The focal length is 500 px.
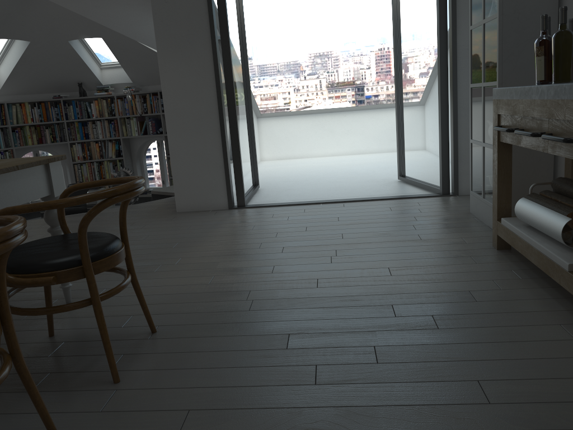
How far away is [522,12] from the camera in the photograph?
3.07 meters

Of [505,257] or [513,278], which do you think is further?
[505,257]

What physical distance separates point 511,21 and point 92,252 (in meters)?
2.78

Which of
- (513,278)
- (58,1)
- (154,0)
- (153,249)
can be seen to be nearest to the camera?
(513,278)

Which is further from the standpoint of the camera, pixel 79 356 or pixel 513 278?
pixel 513 278

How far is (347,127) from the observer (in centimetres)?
847

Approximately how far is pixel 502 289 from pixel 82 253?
1916 mm

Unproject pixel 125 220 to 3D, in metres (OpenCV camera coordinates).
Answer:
(-0.69, 0.09, 2.13)

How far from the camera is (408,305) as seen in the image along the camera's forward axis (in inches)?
91.6

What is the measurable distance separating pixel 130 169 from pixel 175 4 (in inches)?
216

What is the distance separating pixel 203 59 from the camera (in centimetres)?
459

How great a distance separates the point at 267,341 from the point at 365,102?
63.7 ft

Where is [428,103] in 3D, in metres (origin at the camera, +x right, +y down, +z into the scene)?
(6.17, -4.21, 21.57)

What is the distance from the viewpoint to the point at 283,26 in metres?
21.0

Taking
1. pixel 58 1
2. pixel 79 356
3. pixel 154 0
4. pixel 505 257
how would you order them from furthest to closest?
pixel 58 1 > pixel 154 0 > pixel 505 257 > pixel 79 356

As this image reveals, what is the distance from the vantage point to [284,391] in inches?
67.5

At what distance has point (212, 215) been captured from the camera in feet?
15.2

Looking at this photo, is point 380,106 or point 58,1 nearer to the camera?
point 58,1

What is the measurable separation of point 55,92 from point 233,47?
4257 mm

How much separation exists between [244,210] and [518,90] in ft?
9.11

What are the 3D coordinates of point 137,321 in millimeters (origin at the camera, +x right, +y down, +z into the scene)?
(-716, 585, 2389)

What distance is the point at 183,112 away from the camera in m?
4.70

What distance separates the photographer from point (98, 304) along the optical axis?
1.83 meters
